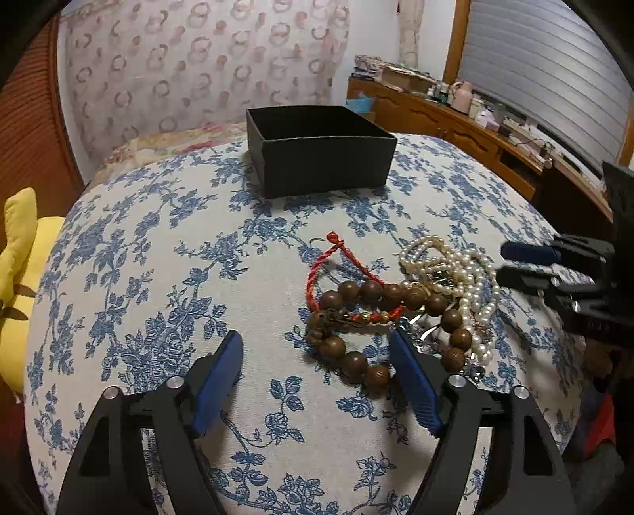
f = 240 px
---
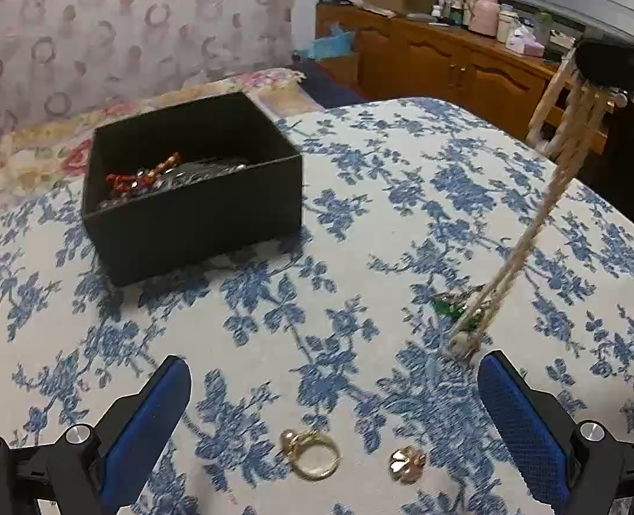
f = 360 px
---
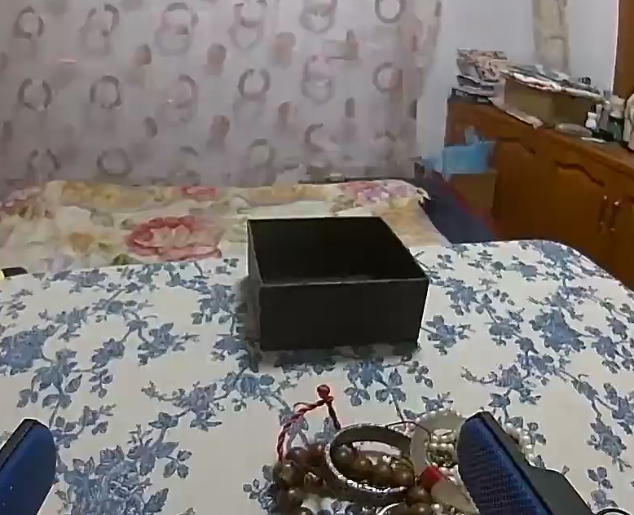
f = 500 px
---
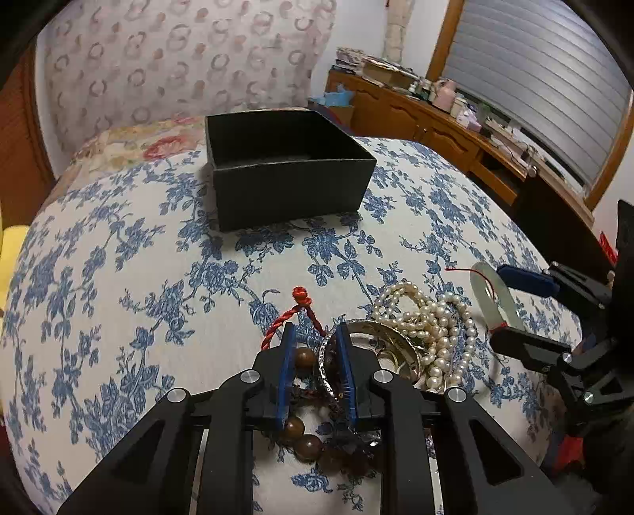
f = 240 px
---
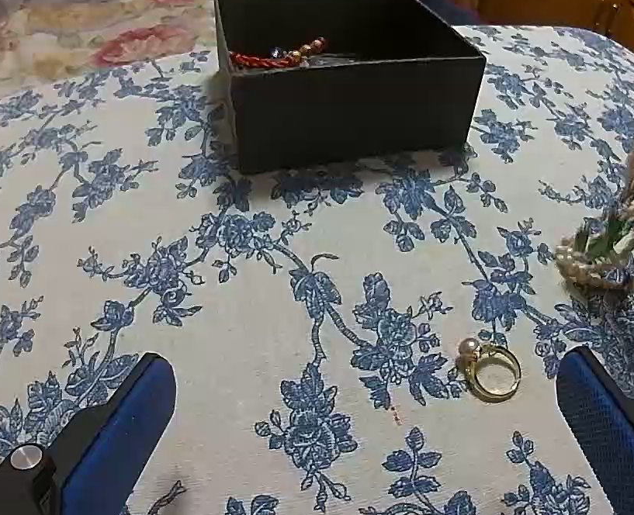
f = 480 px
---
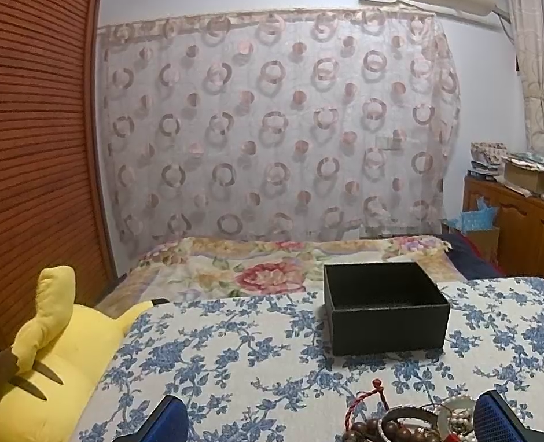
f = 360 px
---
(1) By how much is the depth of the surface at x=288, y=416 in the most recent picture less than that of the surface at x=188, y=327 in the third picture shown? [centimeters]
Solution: 11.8 cm
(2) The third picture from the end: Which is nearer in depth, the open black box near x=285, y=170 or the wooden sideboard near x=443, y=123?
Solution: the open black box
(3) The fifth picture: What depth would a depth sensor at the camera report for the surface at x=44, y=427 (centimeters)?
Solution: around 14.5 cm
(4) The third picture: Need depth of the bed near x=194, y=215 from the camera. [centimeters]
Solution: around 136.7 cm
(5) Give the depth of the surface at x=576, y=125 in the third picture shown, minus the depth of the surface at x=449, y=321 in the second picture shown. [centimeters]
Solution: 154.3 cm
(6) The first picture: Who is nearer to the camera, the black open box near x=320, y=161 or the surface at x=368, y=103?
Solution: the black open box near x=320, y=161
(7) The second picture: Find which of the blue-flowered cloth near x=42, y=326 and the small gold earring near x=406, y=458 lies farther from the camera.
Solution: the blue-flowered cloth
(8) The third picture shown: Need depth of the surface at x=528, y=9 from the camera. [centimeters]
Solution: around 224.5 cm
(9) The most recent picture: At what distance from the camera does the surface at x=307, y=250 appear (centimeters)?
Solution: around 150.4 cm
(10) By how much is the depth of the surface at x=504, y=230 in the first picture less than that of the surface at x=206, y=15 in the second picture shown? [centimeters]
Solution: 136.2 cm
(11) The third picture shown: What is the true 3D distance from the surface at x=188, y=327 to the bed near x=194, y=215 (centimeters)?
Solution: around 101.7 cm
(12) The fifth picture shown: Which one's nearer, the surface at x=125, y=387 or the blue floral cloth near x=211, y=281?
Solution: the surface at x=125, y=387
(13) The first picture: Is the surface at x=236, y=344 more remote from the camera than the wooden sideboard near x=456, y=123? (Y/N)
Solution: N
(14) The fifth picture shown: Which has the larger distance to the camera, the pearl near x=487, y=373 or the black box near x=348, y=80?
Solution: the black box
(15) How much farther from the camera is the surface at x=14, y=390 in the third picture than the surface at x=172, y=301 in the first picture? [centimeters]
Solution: 16.5 cm
